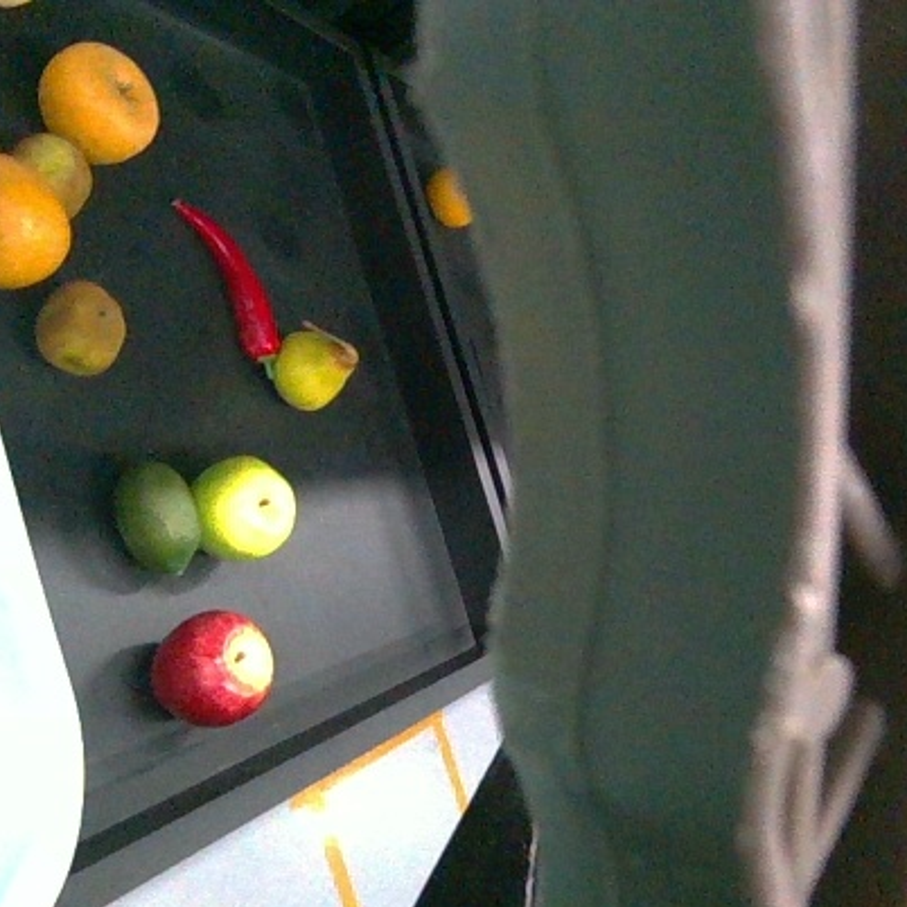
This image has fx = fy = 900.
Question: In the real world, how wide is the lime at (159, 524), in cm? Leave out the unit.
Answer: 5.3

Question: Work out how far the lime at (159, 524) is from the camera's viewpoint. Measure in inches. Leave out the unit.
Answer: 23.9

